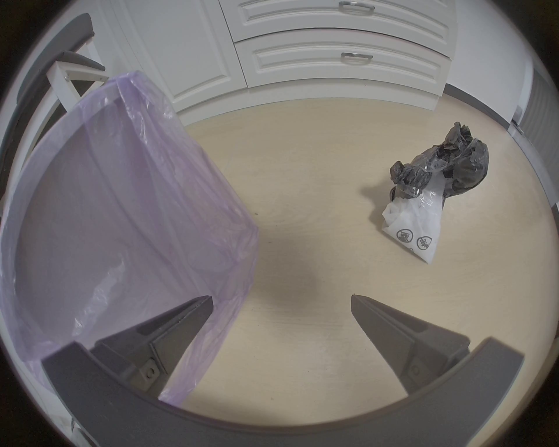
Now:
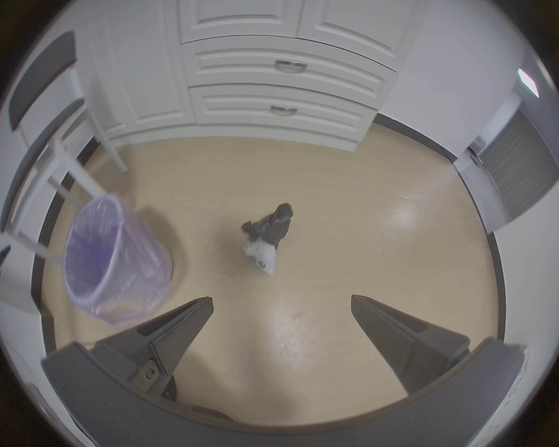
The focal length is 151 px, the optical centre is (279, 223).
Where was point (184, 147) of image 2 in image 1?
[234, 117]
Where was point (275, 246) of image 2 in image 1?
[442, 206]
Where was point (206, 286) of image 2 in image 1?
[316, 302]
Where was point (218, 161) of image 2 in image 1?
[287, 120]
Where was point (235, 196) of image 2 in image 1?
[330, 151]
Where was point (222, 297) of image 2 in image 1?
[352, 321]
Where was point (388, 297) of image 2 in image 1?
out of view
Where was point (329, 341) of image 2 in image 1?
out of view
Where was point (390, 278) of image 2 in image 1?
out of view
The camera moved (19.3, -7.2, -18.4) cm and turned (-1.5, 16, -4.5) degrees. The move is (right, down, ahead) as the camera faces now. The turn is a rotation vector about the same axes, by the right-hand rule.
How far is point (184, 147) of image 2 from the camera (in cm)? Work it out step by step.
Match in image 1: (234, 117)
Lens distortion: too large to triangulate
Depth ≈ 61.9 cm
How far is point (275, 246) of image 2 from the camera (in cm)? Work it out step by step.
Match in image 1: (442, 206)
Lens distortion: too large to triangulate
Depth ≈ 38.9 cm
